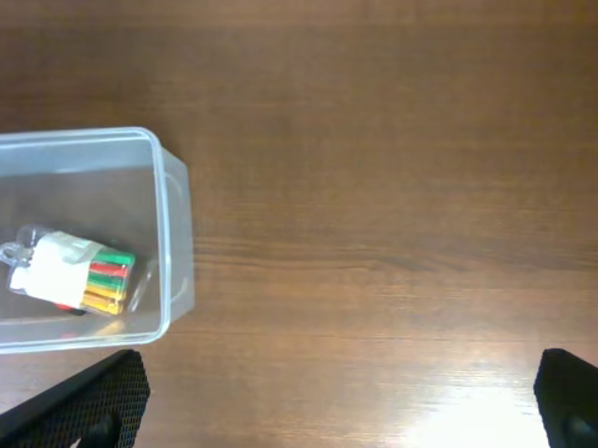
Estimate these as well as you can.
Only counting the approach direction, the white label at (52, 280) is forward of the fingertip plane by 257 mm.
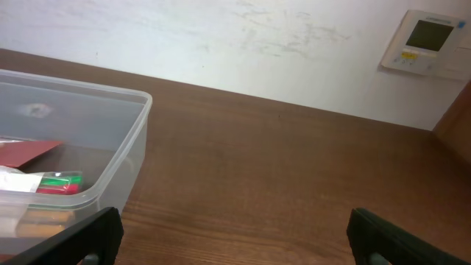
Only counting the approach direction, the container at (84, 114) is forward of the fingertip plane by 231 mm.
